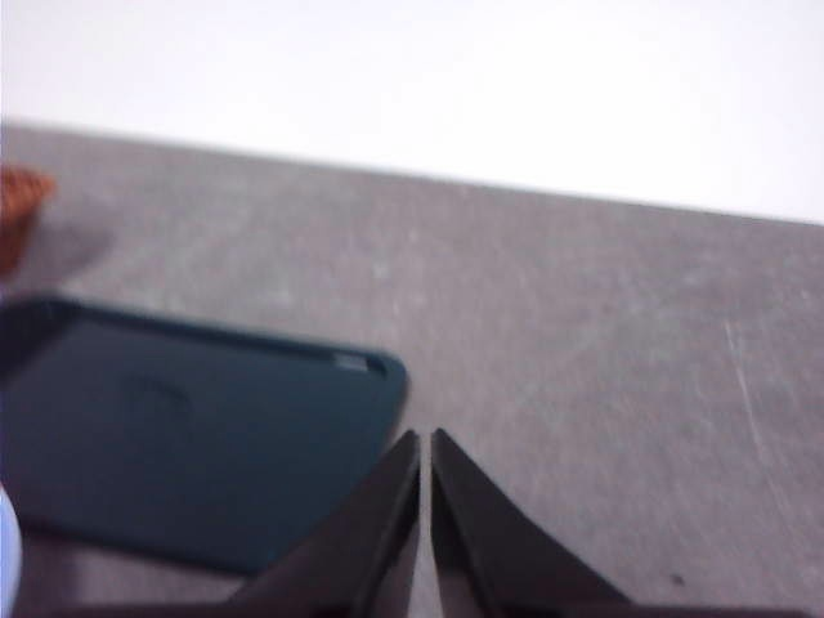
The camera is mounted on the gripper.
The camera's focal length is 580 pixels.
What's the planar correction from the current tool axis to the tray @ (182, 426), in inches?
4.9in to the left, 3.8in down
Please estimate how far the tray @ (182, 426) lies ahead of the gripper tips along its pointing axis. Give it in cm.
15.6cm
